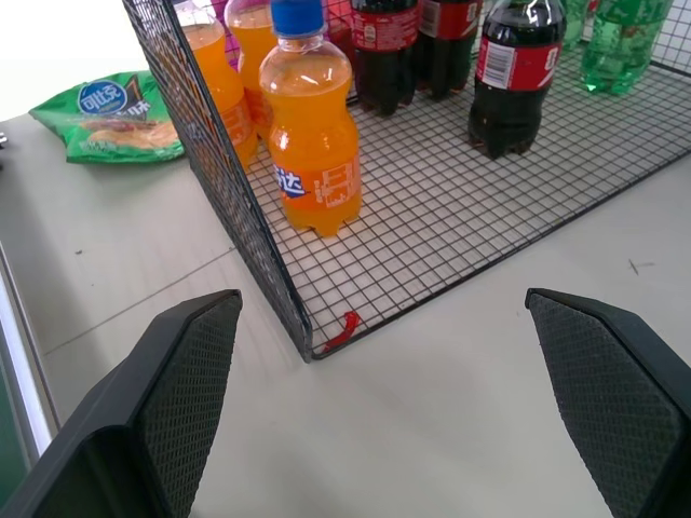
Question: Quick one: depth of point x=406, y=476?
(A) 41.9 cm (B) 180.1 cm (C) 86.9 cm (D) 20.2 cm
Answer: D

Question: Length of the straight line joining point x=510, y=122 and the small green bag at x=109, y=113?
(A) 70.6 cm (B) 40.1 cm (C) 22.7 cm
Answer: B

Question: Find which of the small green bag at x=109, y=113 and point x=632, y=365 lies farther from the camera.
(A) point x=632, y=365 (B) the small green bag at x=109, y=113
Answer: B

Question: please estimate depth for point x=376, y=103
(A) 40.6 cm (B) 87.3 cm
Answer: A

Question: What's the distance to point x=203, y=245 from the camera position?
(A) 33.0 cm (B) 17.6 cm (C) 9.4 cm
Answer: A

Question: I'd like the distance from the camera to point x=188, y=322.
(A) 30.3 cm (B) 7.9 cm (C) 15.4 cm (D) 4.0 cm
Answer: B

